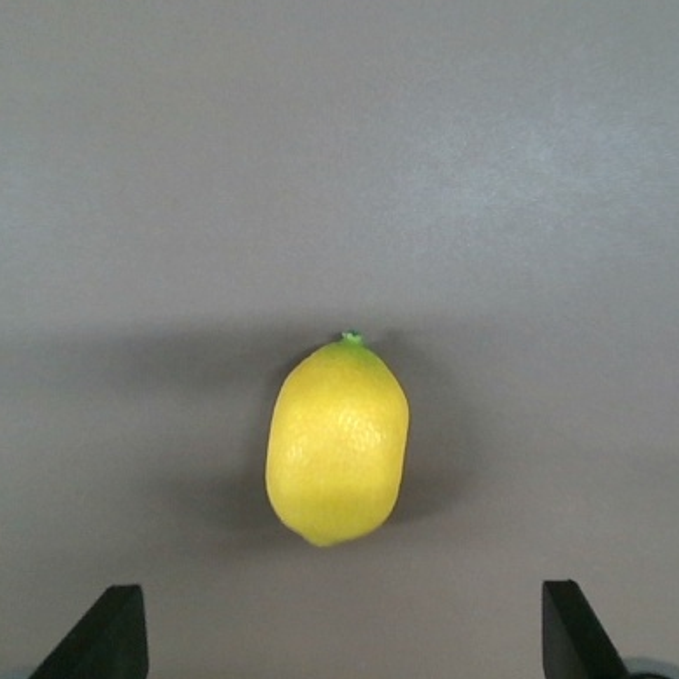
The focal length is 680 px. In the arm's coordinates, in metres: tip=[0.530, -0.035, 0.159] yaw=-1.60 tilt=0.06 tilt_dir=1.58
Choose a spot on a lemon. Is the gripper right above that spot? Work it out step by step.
Lemon: pixel (341, 412)
Going straight down, the gripper lands at: (375, 465)
Error right in the image ≈ -0.014 m
Error up in the image ≈ 0.022 m
Image right, in the arm's axes = (cos(yaw), sin(yaw)) = (cos(-1.60), sin(-1.60)) = (-0.029, -1.000)
Image up, in the arm's axes = (-sin(yaw), cos(yaw)) = (1.000, -0.029)
Move = error right × image right + error up × image up = -0.014 × (-0.029, -1.000) + 0.022 × (1.000, -0.029) = (0.022, 0.013) m
Goal = tip + move = (0.530, -0.035) + (0.022, 0.013) = (0.552, -0.022) m
Length of the move = √(0.022² + 0.013²) = 0.026 m
Lined up (within 0.02 m)? 0.026 ≥ 0.02, so no
